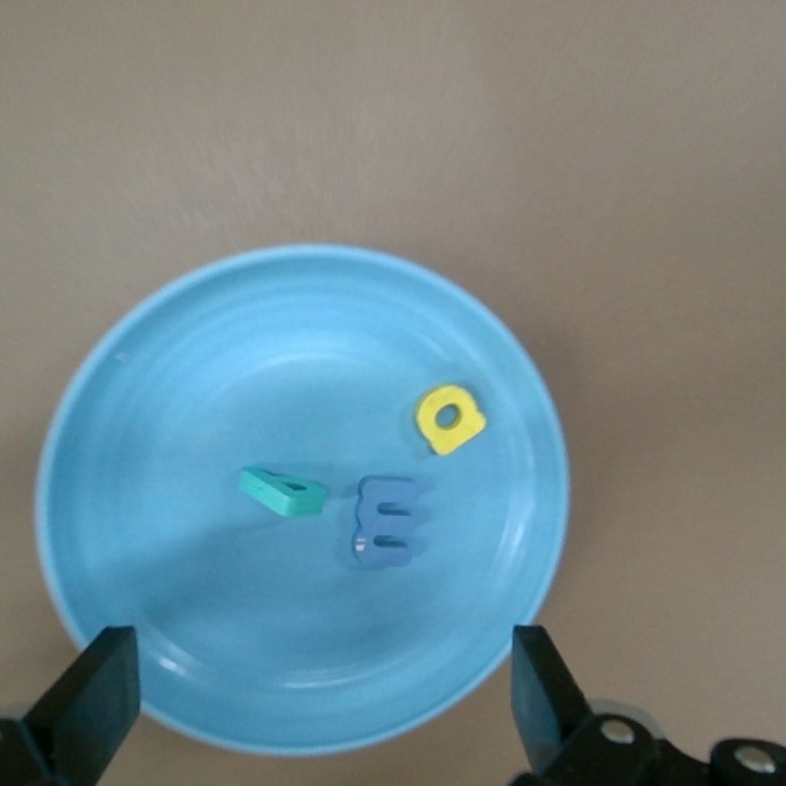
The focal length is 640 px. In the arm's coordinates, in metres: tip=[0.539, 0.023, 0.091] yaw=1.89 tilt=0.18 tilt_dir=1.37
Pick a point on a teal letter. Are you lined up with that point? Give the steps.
Teal letter: pixel (280, 490)
Where the gripper would land: (305, 515)
Offset right in the image ≈ -0.009 m
Offset up in the image ≈ 0.018 m
Image right, in the arm's axes = (cos(yaw), sin(yaw)) = (cos(1.89), sin(1.89)) = (-0.314, 0.949)
Image up, in the arm's axes = (-sin(yaw), cos(yaw)) = (-0.949, -0.314)
Move = offset right * image right + offset up * image up = -0.009 * (-0.314, 0.949) + 0.018 * (-0.949, -0.314) = (-0.014, -0.014) m
Goal = tip + move = (0.539, 0.023) + (-0.014, -0.014) = (0.525, 0.009) m
Distance to move = sqrt((-0.014)^2 + (-0.014)^2) = 0.01980 m
Lined up (within 0.02 m)? 0.01980 < 0.02, so yes
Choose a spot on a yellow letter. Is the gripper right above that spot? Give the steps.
Yellow letter: pixel (447, 420)
Where the gripper would land: (305, 515)
Offset right in the image ≈ 0.059 m
Offset up in the image ≈ 0.036 m
Image right, in the arm's axes = (cos(yaw), sin(yaw)) = (cos(1.89), sin(1.89)) = (-0.314, 0.949)
Image up, in the arm's axes = (-sin(yaw), cos(yaw)) = (-0.949, -0.314)
Move = offset right * image right + offset up * image up = 0.059 * (-0.314, 0.949) + 0.036 * (-0.949, -0.314) = (-0.053, 0.045) m
Goal = tip + move = (0.539, 0.023) + (-0.053, 0.045) = (0.486, 0.068) m
Distance to move = sqrt((-0.053)^2 + 0.045^2) = 0.070 m
Lined up (within 0.02 m)? 0.070 >= 0.02, so no
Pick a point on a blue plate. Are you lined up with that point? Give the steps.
Blue plate: pixel (133, 493)
Where the gripper would land: (305, 515)
Offset right in the image ≈ -0.065 m
Offset up in the image ≈ 0.014 m
Image right, in the arm's axes = (cos(yaw), sin(yaw)) = (cos(1.89), sin(1.89)) = (-0.314, 0.949)
Image up, in the arm's axes = (-sin(yaw), cos(yaw)) = (-0.949, -0.314)
Move = offset right * image right + offset up * image up = -0.065 * (-0.314, 0.949) + 0.014 * (-0.949, -0.314) = (0.007, -0.066) m
Goal = tip + move = (0.539, 0.023) + (0.007, -0.066) = (0.546, -0.043) m
Distance to move = sqrt(0.007^2 + (-0.066)^2) = 0.066 m
Lined up (within 0.02 m)? 0.066 >= 0.02, so no
